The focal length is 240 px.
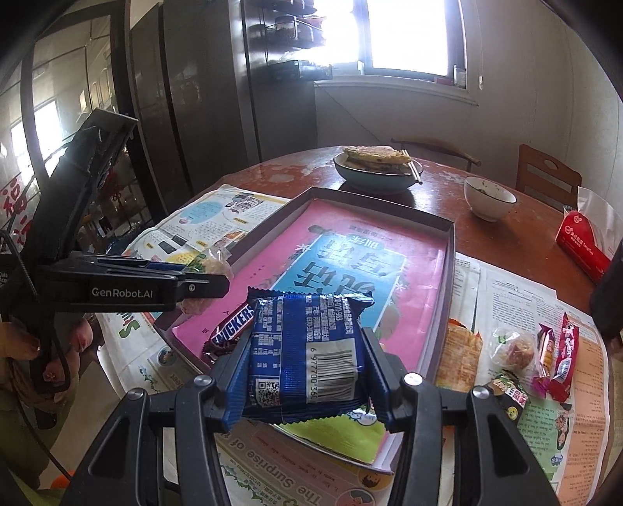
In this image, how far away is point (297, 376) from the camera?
0.09 meters

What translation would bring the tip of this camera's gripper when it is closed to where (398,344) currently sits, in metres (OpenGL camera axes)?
(0.076, -0.026, -0.061)

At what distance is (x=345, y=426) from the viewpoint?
123mm

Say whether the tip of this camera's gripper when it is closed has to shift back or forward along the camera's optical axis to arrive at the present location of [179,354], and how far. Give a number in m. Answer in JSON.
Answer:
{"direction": "forward", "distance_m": 0.038}

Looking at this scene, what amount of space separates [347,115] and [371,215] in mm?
1144

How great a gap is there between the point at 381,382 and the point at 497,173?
1.40 meters

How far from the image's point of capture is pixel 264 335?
0.11 meters

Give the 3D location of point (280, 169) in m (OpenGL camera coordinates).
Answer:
(-0.072, 0.262, -0.569)

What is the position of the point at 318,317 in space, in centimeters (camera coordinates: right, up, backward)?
(0.4, -2.1, -10.9)

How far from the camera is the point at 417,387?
7.0 cm

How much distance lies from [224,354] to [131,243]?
1.159 feet

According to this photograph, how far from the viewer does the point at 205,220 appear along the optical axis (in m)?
0.39

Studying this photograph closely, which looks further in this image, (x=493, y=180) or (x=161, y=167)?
(x=161, y=167)

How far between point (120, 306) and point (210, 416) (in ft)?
0.23

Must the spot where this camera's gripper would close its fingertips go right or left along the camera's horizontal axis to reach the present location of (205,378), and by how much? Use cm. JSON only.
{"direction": "left", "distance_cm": 3.9}

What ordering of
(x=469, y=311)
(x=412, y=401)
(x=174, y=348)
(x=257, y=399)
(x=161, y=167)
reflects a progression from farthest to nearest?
(x=161, y=167), (x=469, y=311), (x=174, y=348), (x=257, y=399), (x=412, y=401)

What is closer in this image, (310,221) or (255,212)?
(310,221)

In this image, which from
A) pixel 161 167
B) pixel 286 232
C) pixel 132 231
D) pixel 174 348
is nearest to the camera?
pixel 174 348

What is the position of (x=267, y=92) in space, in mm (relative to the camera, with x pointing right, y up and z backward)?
(-174, 760, -791)

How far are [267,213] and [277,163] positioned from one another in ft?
1.02

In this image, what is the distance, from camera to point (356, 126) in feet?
3.80

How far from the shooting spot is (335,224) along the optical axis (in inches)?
12.89

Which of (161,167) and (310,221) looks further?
(161,167)

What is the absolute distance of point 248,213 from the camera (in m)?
0.39

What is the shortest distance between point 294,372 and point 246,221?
12.55 inches

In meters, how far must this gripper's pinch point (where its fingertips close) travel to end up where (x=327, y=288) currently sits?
0.12

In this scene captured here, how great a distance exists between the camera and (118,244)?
1.15 m
